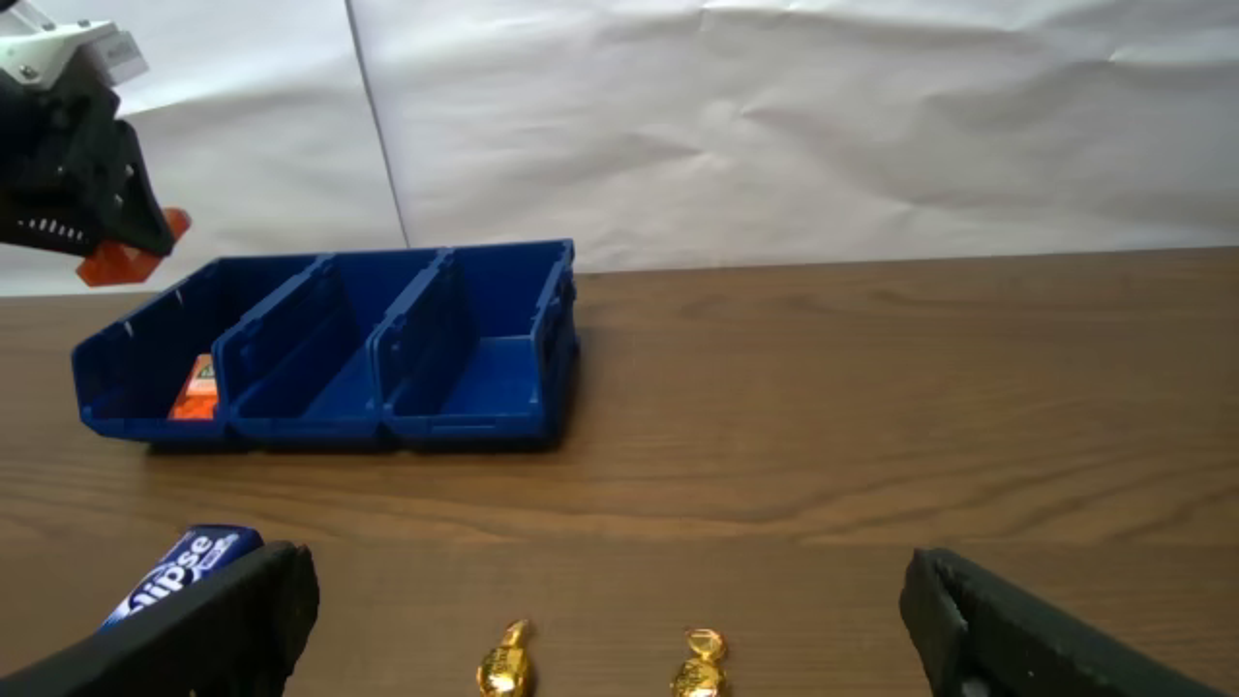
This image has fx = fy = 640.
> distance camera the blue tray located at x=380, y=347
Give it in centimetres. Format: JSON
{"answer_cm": 37.0}
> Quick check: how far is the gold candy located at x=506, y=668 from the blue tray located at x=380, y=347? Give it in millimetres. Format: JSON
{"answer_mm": 198}
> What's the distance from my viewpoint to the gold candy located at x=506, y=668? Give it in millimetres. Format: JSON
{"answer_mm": 254}
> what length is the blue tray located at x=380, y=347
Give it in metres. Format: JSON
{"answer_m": 0.316}
